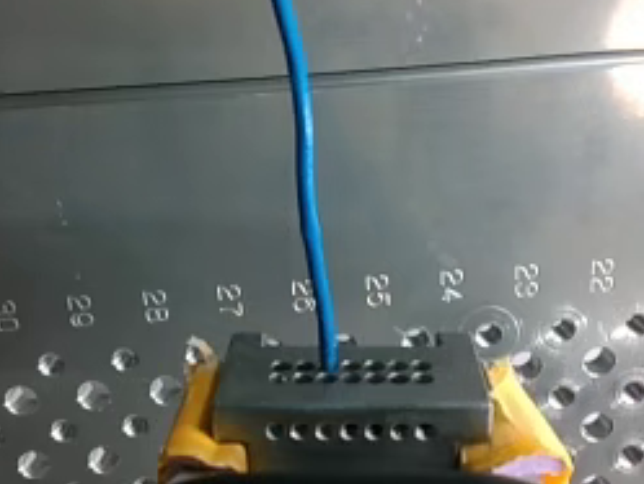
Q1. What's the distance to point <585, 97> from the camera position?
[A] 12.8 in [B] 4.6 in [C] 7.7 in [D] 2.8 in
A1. [C]

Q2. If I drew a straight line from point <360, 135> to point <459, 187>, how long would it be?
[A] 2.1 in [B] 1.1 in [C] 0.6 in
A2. [B]

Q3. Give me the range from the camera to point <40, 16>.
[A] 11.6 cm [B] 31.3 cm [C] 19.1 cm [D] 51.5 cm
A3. [C]

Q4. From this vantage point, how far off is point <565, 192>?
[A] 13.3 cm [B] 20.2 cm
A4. [B]

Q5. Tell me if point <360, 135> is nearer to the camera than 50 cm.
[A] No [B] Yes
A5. [B]

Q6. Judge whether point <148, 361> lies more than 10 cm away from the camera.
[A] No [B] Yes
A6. [B]

